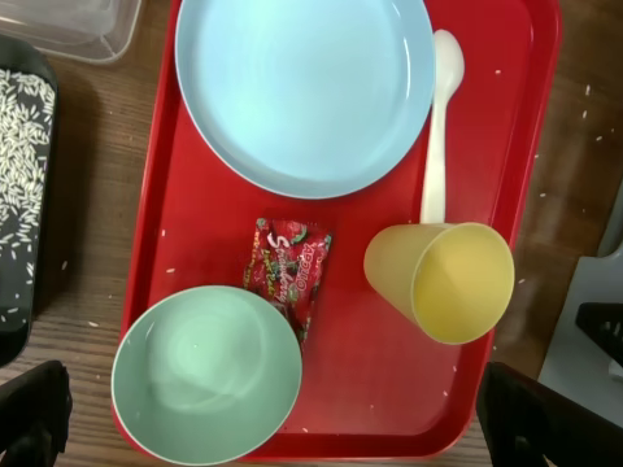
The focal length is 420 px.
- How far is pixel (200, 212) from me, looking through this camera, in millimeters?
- Close to 291 millimeters.
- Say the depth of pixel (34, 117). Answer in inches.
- Looks like 9.8 inches.
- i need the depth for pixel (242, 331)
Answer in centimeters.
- Depth: 30.9 centimeters.
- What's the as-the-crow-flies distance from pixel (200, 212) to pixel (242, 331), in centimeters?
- Best guess: 9.3 centimeters.
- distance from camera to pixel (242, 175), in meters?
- Around 0.277 meters.
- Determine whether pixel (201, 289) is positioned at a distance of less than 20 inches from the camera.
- yep
